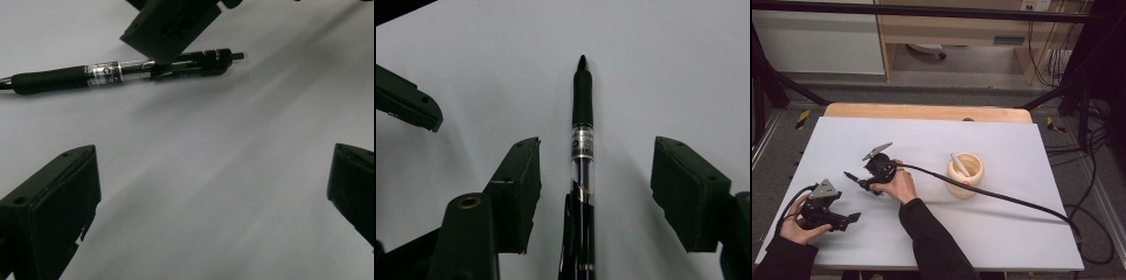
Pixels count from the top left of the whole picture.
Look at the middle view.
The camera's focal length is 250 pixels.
1. is pixel (407, 23) further away than 16 inches from cam
no
2. When you look at this picture and think about how far things are from the camera, which would you say is nearer, the black pen seen at (582, 134) or pixel (707, 52)?
black pen seen at (582, 134)
3. Who is nearer to the camera, pixel (478, 14) or pixel (700, 246)?
pixel (700, 246)
4. I'd like to know which is nearer the camera: pixel (439, 61) or pixel (621, 53).
pixel (621, 53)
5. Determine the distance from pixel (478, 14) to the black pen seen at (582, 134). Answer in inches. Number only.
6.3
6. How far away from the viewer does pixel (556, 168) sit? Answer in inches. Number only.
5.5
